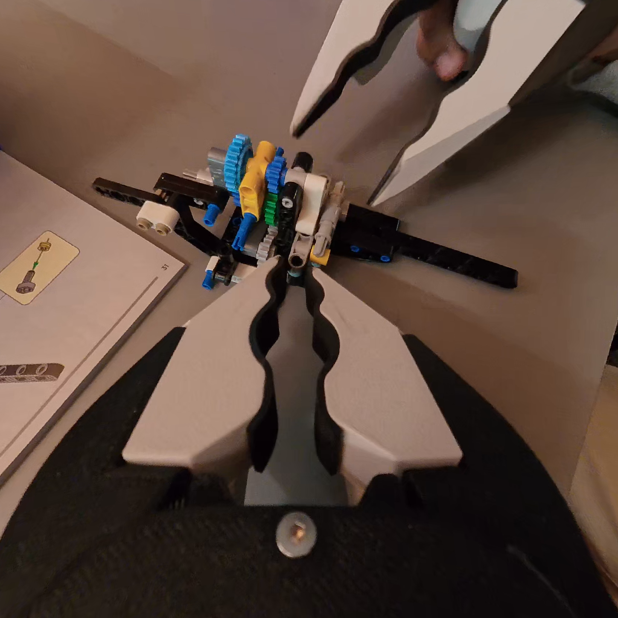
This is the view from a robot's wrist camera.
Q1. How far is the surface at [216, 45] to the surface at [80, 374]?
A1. 230 millimetres.

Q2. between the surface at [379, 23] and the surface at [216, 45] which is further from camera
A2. The surface at [216, 45].

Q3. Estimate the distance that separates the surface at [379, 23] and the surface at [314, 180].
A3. 73 millimetres.

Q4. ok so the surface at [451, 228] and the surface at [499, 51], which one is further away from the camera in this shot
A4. The surface at [451, 228].

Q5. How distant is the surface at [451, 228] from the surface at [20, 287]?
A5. 225 millimetres.

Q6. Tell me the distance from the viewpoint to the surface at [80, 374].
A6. 150 millimetres.

